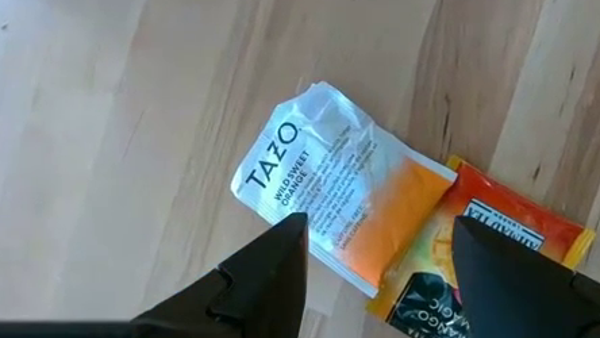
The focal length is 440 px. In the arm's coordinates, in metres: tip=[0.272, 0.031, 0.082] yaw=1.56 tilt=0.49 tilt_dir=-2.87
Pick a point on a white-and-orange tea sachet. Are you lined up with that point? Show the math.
White-and-orange tea sachet: pixel (343, 202)
Going straight down, the gripper lands at: (399, 228)
Error right in the image ~ -0.023 m
Error up in the image ~ 0.011 m
Image right, in the arm's axes = (cos(yaw), sin(yaw)) = (cos(1.56), sin(1.56)) = (0.011, 1.000)
Image up, in the arm's axes = (-sin(yaw), cos(yaw)) = (-1.000, 0.011)
Move = error right * image right + error up * image up = -0.023 * (0.011, 1.000) + 0.011 * (-1.000, 0.011) = (-0.011, -0.023) m
Goal = tip + move = (0.272, 0.031) + (-0.011, -0.023) = (0.261, 0.008) m
Length of the move = sqrt((-0.011)**2 + (-0.023)**2) = 0.025 m
Lined up (within 0.02 m)? 0.025 >= 0.02, so no
